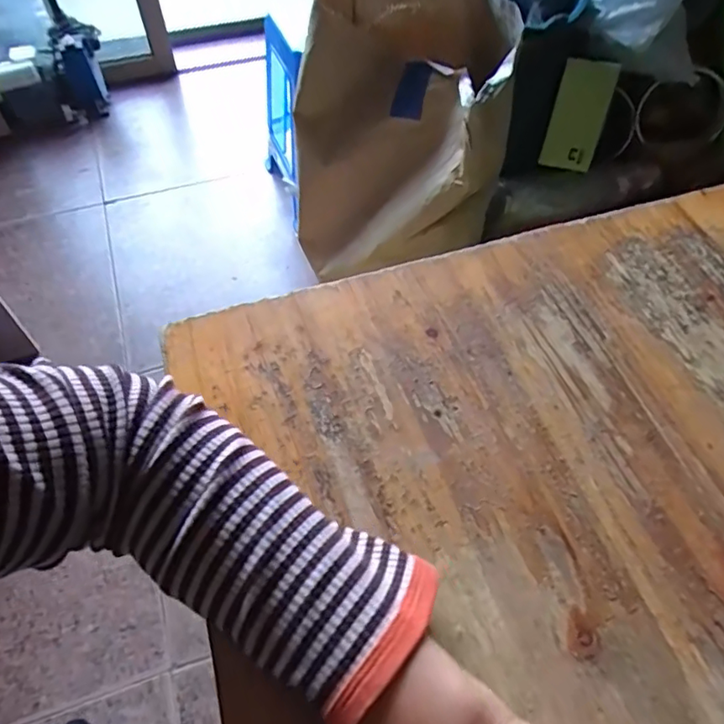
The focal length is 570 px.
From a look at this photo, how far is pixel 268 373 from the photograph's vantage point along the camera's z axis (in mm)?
367

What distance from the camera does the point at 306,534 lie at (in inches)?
9.70

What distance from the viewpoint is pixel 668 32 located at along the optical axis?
1.060 metres

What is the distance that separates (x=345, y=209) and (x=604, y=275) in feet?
2.525

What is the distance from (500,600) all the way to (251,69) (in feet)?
6.738

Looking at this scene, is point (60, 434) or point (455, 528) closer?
point (60, 434)

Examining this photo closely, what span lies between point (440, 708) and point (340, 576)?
0.060m

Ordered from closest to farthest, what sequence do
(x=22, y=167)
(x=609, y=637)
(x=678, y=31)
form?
1. (x=609, y=637)
2. (x=678, y=31)
3. (x=22, y=167)

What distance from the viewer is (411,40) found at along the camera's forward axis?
3.181 feet

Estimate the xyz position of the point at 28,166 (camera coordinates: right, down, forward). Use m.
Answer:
(-0.853, -0.500, 1.465)

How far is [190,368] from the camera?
363 millimetres

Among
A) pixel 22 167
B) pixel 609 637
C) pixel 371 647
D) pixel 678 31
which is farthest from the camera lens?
pixel 22 167

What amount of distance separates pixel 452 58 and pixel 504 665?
1.034m

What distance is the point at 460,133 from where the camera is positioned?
88.8cm

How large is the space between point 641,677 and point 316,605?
162mm

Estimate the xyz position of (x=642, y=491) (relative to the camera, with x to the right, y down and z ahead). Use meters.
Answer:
(0.156, 0.072, 0.319)

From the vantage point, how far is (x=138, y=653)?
949 mm

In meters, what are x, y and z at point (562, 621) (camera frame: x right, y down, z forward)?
(0.099, 0.128, 0.282)

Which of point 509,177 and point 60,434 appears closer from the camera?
point 60,434

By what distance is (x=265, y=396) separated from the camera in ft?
1.166

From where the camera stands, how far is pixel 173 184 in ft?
5.342

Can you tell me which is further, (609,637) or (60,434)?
(609,637)

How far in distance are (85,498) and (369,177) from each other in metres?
0.925
